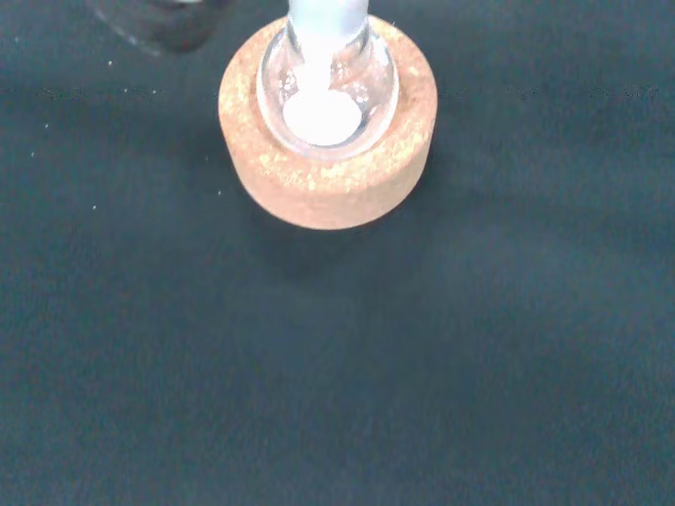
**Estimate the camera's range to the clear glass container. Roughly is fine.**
0.22 m

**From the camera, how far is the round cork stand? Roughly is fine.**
0.22 m

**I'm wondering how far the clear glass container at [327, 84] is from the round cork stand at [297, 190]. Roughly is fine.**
0.04 m

